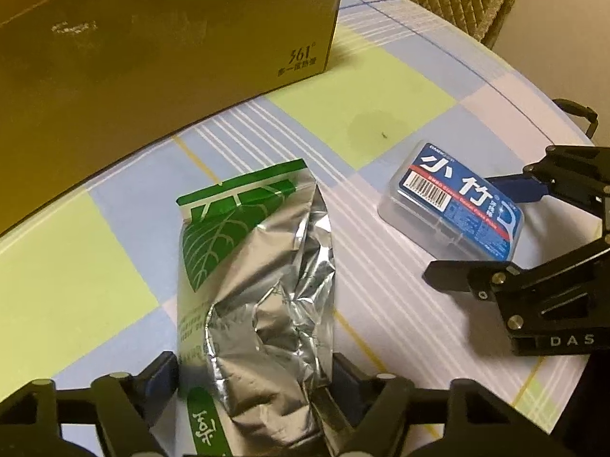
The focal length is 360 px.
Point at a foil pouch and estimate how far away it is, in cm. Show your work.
Location: (256, 276)
Edges: (177, 309), (333, 307)
Size in pixels = sqrt((333 - 177)**2 + (309 - 307)**2) = 156 px
Physical size ~ 6.2 cm
Distance = focal length * physical size / size in pixels = 360 * 6.2 / 156 = 14.3 cm
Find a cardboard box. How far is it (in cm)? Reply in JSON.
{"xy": [27, 80], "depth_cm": 13.0}
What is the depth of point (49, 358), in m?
0.173
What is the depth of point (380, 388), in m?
0.101
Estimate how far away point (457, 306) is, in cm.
18.4
